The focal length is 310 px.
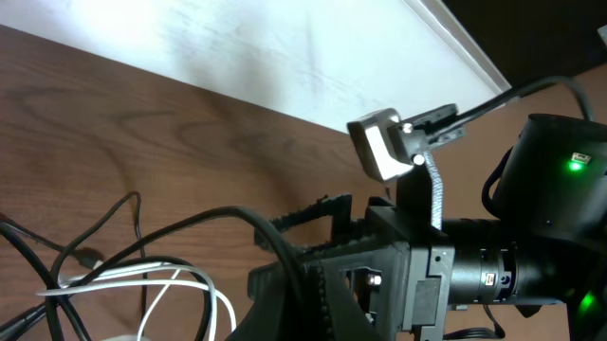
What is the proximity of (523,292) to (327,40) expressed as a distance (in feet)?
1.509

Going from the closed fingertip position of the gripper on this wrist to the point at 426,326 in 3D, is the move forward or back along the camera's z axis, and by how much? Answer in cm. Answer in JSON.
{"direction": "forward", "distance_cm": 6.1}

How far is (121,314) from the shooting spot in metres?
0.384

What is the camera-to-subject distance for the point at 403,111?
0.823m

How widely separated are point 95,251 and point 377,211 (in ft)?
1.225

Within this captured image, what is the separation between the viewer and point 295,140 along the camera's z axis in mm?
728

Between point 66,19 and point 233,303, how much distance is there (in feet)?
1.538

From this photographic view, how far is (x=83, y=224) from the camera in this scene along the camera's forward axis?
0.387 metres

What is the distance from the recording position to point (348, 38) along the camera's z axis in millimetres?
529

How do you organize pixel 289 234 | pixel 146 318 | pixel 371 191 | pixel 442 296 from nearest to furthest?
pixel 442 296 → pixel 146 318 → pixel 289 234 → pixel 371 191

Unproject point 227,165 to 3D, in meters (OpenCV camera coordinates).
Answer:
(-0.145, -0.010, 0.569)

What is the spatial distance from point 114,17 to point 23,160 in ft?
0.710

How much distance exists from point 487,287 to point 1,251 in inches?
18.09

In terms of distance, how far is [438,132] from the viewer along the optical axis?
0.177 metres

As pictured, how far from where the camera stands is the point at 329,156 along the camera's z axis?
801 mm

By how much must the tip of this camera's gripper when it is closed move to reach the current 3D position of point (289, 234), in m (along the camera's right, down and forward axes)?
(-0.031, 0.095, 0.525)

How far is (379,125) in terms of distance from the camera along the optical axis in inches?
6.79

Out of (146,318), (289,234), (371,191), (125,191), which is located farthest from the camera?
(371,191)

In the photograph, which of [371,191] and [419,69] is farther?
[371,191]

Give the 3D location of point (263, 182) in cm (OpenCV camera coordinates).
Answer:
(-8.5, 2.3, 61.7)

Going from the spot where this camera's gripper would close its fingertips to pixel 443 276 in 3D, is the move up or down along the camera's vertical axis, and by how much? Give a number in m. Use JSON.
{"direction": "down", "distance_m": 0.019}

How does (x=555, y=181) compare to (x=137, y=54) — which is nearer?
(x=555, y=181)

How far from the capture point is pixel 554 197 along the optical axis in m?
0.162

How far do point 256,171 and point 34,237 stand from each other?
348mm

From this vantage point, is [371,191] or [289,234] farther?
[371,191]

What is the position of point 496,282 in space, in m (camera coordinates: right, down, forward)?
(0.113, 0.066, 0.180)

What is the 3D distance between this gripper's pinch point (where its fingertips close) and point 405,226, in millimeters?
90
